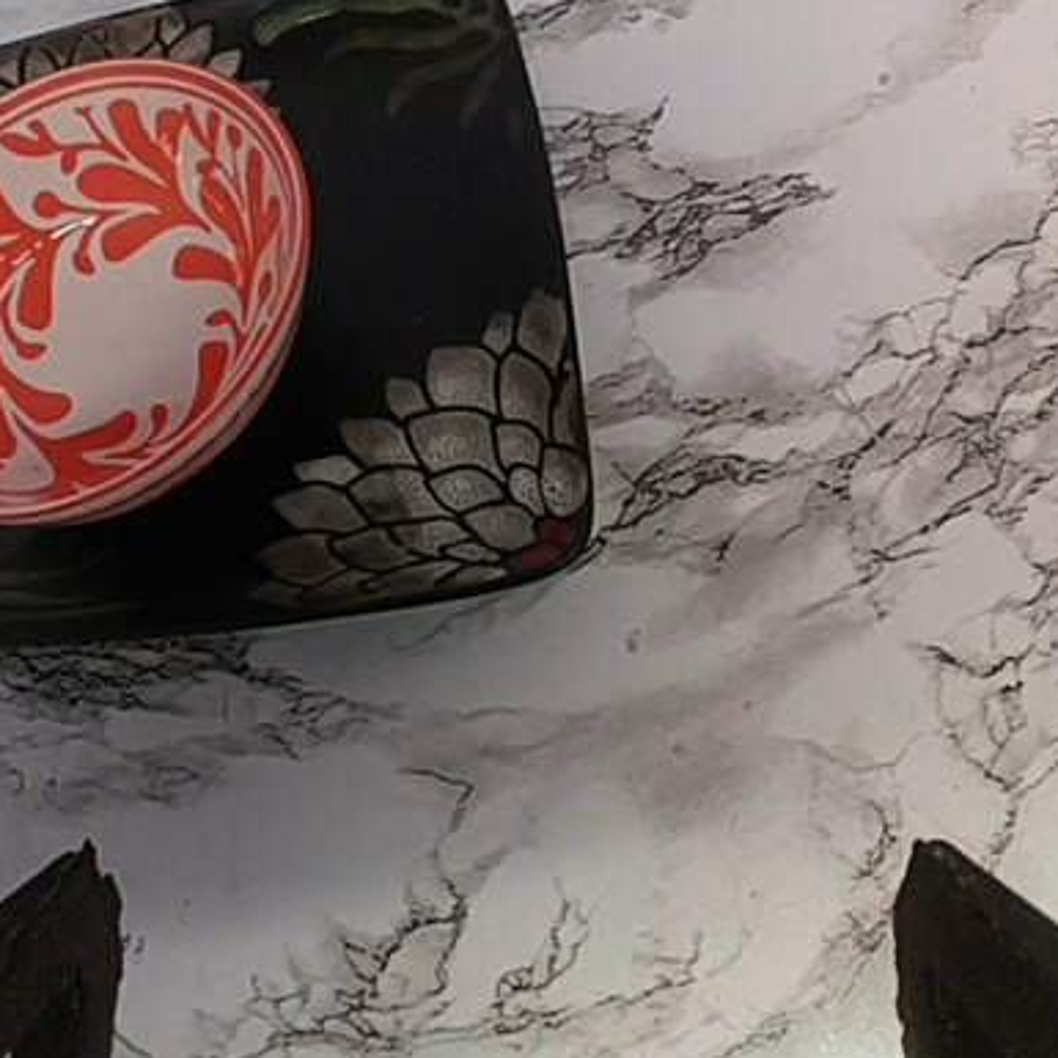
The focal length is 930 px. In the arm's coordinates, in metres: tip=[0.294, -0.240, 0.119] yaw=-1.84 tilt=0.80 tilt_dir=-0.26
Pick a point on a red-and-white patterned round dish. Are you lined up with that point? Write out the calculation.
Red-and-white patterned round dish: at (72, 292)
Where the gripper would land, going straight down: (512, 842)
Offset right in the picture ≈ -0.113 m
Offset up in the picture ≈ 0.131 m
Picture right, in the arm's axes = (cos(yaw), sin(yaw)) = (cos(-1.84), sin(-1.84)) = (-0.266, -0.964)
Picture up, in the arm's axes = (-sin(yaw), cos(yaw)) = (0.964, -0.266)
Move = offset right × picture right + offset up × picture up = -0.113 × (-0.266, -0.964) + 0.131 × (0.964, -0.266) = (0.156, 0.074) m
New position = tip + move = (0.294, -0.240) + (0.156, 0.074) = (0.450, -0.166) m
Distance to move = √(0.156² + 0.074²) = 0.173 m
Lined up (within 0.02 m)? 0.173 ≥ 0.02, so no
